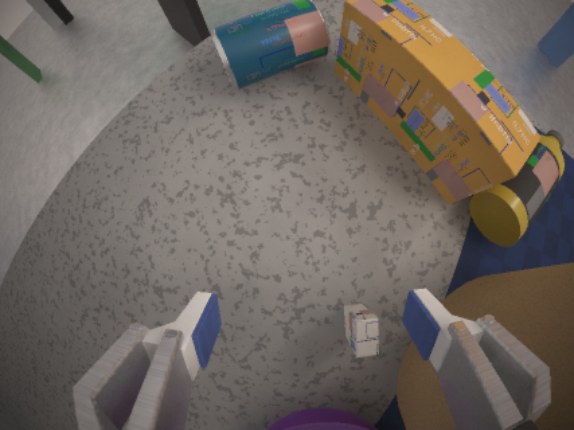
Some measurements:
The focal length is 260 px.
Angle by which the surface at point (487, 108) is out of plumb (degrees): 90°
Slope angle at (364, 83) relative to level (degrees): 90°
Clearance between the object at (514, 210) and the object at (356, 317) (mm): 148 mm
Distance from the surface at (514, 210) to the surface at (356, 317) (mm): 163 mm
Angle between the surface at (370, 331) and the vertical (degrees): 89°
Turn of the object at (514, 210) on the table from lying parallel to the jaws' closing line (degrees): 33°
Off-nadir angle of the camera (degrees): 9°
